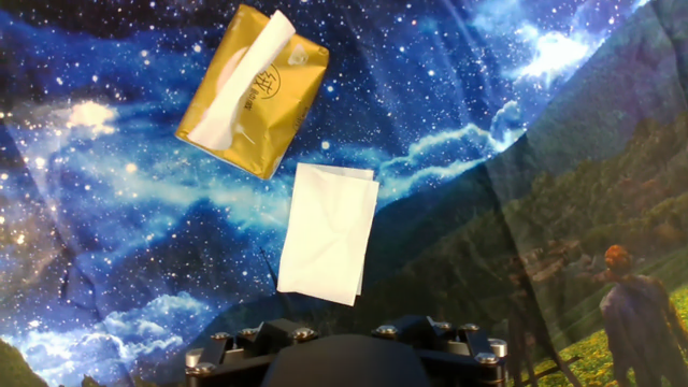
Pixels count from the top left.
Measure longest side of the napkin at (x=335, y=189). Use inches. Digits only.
5.3
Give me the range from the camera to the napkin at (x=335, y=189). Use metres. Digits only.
0.493
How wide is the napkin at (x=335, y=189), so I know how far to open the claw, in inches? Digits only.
3.2
